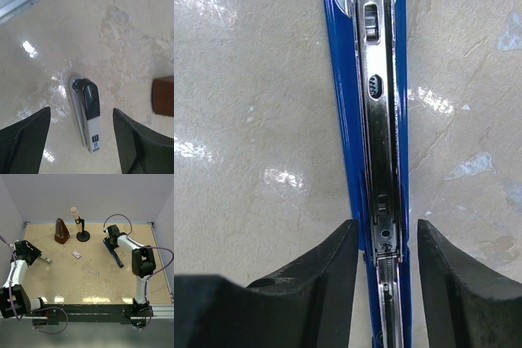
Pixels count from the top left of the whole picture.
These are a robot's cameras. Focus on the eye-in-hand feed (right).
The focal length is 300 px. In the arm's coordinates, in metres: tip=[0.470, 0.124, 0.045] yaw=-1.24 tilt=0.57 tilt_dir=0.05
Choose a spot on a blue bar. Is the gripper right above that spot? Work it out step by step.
Blue bar: pixel (342, 115)
Where the gripper would land: (387, 225)
Error right in the picture ≈ -0.019 m
Error up in the picture ≈ 0.051 m
Picture right, in the arm's axes = (cos(yaw), sin(yaw)) = (cos(-1.24), sin(-1.24)) = (0.325, -0.946)
Picture up, in the arm's axes = (-sin(yaw), cos(yaw)) = (0.946, 0.325)
Move = error right · picture right + error up · picture up = -0.019 · (0.325, -0.946) + 0.051 · (0.946, 0.325) = (0.042, 0.035) m
Target = tip + move = (0.470, 0.124) + (0.042, 0.035) = (0.512, 0.159) m
Distance to move = √(0.042² + 0.035²) = 0.055 m
Lined up (within 0.02 m)? 0.055 ≥ 0.02, so no
